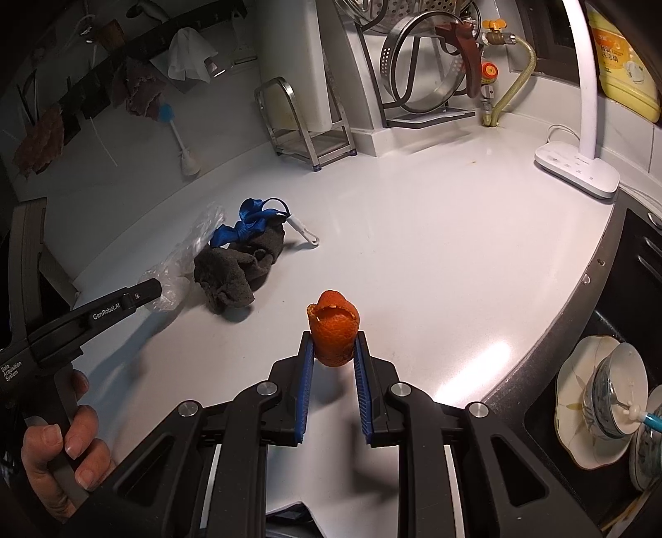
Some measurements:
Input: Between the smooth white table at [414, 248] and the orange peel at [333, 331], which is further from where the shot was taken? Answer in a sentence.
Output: Of the pair the orange peel at [333, 331] and the smooth white table at [414, 248], the one farther out is the smooth white table.
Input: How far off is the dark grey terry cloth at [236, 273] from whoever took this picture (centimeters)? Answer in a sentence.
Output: The distance between the lens and the dark grey terry cloth at [236, 273] is 18.3 cm.
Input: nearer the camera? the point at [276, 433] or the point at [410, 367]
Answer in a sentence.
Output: In this photo, of the point at [276, 433] and the point at [410, 367], the one closer to the camera is the point at [276, 433].
